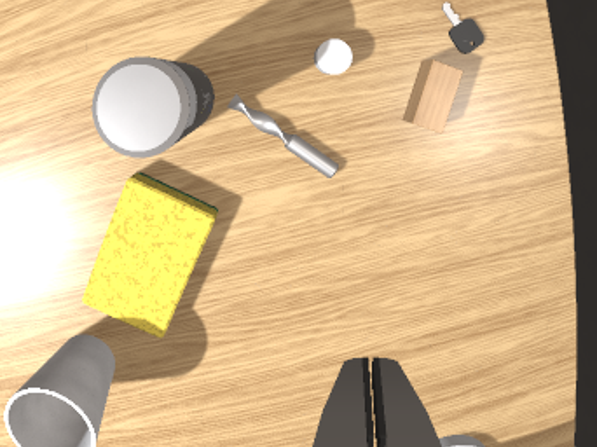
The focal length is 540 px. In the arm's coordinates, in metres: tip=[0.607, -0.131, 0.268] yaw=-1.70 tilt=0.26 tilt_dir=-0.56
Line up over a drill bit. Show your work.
Drill bit: at (287, 138)
Going straight down, the gripper lands at: (301, 168)
Error right in the image ≈ -0.011 m
Error up in the image ≈ 0.024 m
Image right, in the arm's axes = (cos(yaw), sin(yaw)) = (cos(-1.70), sin(-1.70)) = (-0.129, -0.992)
Image up, in the arm's axes = (-sin(yaw), cos(yaw)) = (0.992, -0.129)
Move = error right × image right + error up × image up = -0.011 × (-0.129, -0.992) + 0.024 × (0.992, -0.129) = (0.025, 0.008) m
Target = tip + move = (0.607, -0.131) + (0.025, 0.008) = (0.632, -0.123) m
Length of the move = √(0.025² + 0.008²) = 0.026 m
Lined up before the move (within 0.02 m)? 0.026 ≥ 0.02, so no
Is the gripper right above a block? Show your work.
Block: at (433, 95)
Going straight down, the gripper lands at: (301, 168)
Error right in the image ≈ 0.093 m
Error up in the image ≈ 0.059 m
Image right, in the arm's axes = (cos(yaw), sin(yaw)) = (cos(-1.70), sin(-1.70)) = (-0.129, -0.992)
Image up, in the arm's axes = (-sin(yaw), cos(yaw)) = (0.992, -0.129)
Move = error right × image right + error up × image up = 0.093 × (-0.129, -0.992) + 0.059 × (0.992, -0.129) = (0.047, -0.100) m
Target = tip + move = (0.607, -0.131) + (0.047, -0.100) = (0.654, -0.231) m
Length of the move = √(0.047² + (-0.100)²) = 0.110 m
Lined up (within 0.02 m)? 0.110 ≥ 0.02, so no
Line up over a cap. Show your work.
Cap: at (332, 56)
Going straight down, the gripper lands at: (301, 168)
Error right in the image ≈ 0.020 m
Error up in the image ≈ 0.084 m
Image right, in the arm's axes = (cos(yaw), sin(yaw)) = (cos(-1.70), sin(-1.70)) = (-0.129, -0.992)
Image up, in the arm's axes = (-sin(yaw), cos(yaw)) = (0.992, -0.129)
Move = error right × image right + error up × image up = 0.020 × (-0.129, -0.992) + 0.084 × (0.992, -0.129) = (0.081, -0.031) m
Target = tip + move = (0.607, -0.131) + (0.081, -0.031) = (0.688, -0.162) m
Length of the move = √(0.081² + (-0.031)²) = 0.087 m
Lined up before the move (within 0.02 m)? 0.087 ≥ 0.02, so no
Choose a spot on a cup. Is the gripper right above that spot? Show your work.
Cup: at (54, 418)
Going straight down, the gripper lands at: (301, 168)
Error right in the image ≈ -0.208 m
Error up in the image ≈ -0.187 m
Image right, in the arm's axes = (cos(yaw), sin(yaw)) = (cos(-1.70), sin(-1.70)) = (-0.129, -0.992)
Image up, in the arm's axes = (-sin(yaw), cos(yaw)) = (0.992, -0.129)
Move = error right × image right + error up × image up = -0.208 × (-0.129, -0.992) + (-0.187) × (0.992, -0.129) = (-0.159, 0.230) m
Target = tip + move = (0.607, -0.131) + (-0.159, 0.230) = (0.448, 0.099) m
Length of the move = √((-0.159)² + 0.230²) = 0.280 m
Lined up (within 0.02 m)? 0.280 ≥ 0.02, so no
